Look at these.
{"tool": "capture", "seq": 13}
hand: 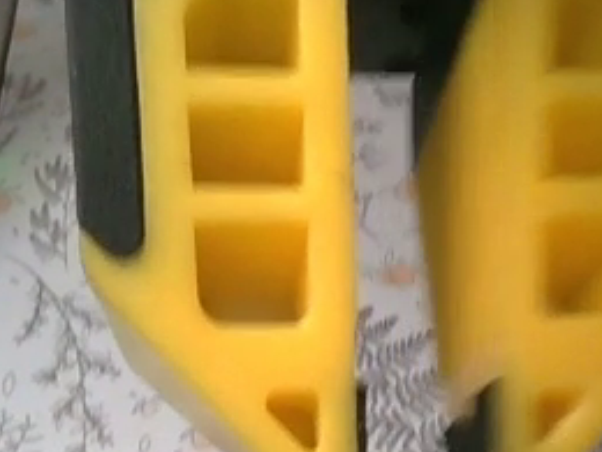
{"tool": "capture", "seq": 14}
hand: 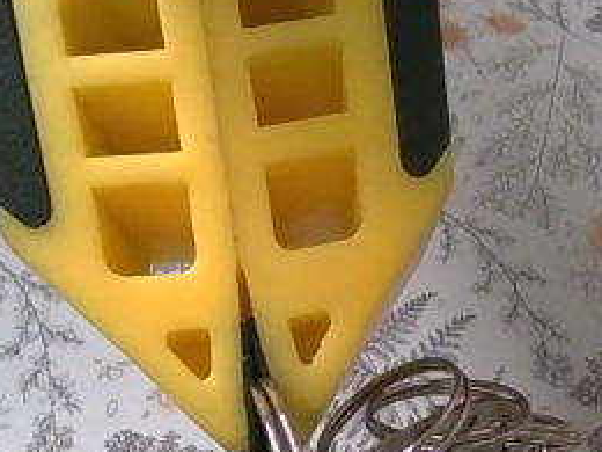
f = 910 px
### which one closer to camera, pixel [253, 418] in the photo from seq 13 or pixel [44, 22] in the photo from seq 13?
Pixel [253, 418] in the photo from seq 13.

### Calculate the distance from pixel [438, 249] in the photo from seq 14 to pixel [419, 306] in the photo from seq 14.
3.6cm.

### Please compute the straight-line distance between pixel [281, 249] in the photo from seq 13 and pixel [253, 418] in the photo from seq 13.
1.7cm.

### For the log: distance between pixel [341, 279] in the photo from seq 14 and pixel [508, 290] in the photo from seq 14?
30.8cm.

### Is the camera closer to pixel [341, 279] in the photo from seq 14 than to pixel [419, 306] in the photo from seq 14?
Yep.

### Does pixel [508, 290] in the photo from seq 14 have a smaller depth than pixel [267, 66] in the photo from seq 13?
Nope.

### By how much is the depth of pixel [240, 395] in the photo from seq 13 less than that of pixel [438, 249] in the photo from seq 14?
32.8cm.

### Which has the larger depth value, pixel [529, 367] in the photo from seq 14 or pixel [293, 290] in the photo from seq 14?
Pixel [529, 367] in the photo from seq 14.

